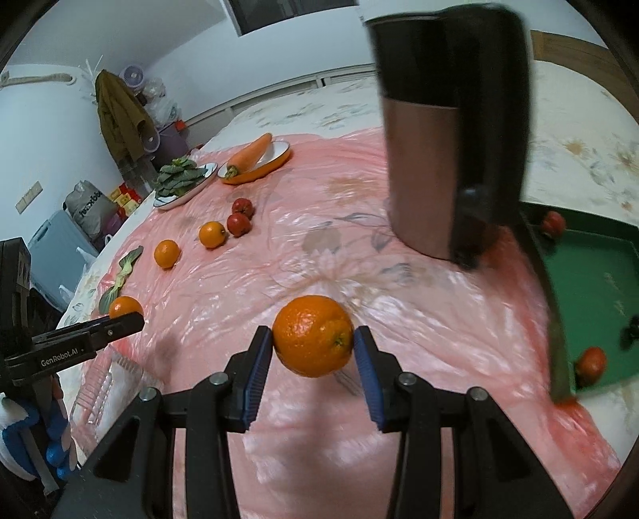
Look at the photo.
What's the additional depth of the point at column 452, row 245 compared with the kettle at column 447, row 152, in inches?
2 inches farther.

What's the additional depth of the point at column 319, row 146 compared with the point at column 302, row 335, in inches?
14 inches farther.

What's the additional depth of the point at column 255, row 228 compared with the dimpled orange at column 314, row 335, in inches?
9 inches farther.

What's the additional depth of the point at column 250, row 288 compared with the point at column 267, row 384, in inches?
3 inches farther.

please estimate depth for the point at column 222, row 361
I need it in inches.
I'd say 8 inches.

